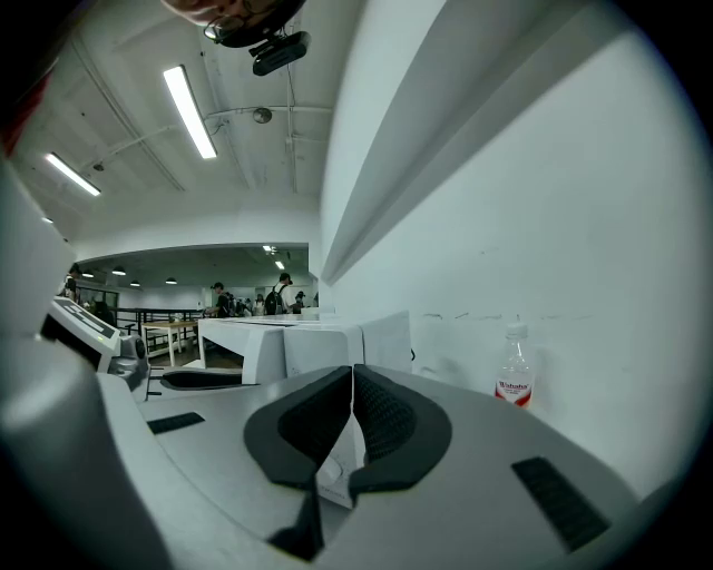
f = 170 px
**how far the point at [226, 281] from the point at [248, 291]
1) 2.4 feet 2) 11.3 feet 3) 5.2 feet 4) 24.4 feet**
1)

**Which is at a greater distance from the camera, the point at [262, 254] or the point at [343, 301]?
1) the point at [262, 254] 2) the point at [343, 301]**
1)

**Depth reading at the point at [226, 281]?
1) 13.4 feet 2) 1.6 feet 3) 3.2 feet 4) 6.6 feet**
1)

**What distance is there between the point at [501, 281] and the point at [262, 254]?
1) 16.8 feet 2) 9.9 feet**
1)

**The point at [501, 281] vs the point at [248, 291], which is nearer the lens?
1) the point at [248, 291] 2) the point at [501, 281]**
2)

